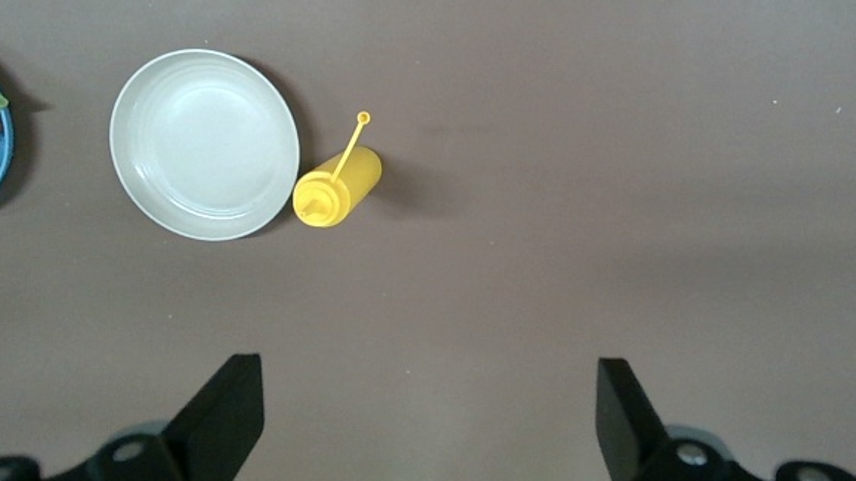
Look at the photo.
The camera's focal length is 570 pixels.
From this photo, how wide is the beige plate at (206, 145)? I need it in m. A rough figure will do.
0.20 m.
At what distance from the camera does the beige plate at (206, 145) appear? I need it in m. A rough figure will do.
0.60 m.
